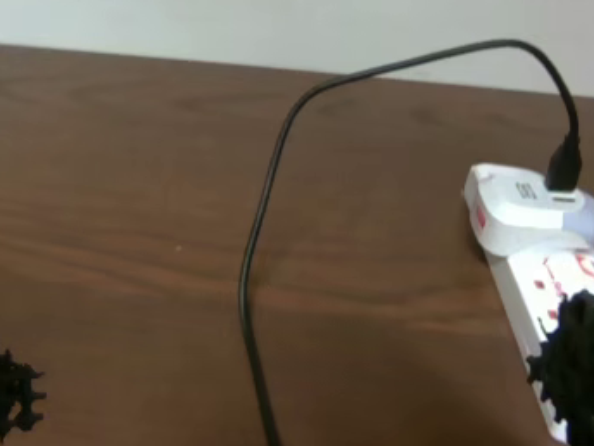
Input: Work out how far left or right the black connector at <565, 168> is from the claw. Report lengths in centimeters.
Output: 17.6 to the right
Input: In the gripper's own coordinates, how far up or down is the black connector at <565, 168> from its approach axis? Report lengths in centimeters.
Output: 7.7 down
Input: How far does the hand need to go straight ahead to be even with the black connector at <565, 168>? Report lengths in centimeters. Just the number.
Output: 22.6
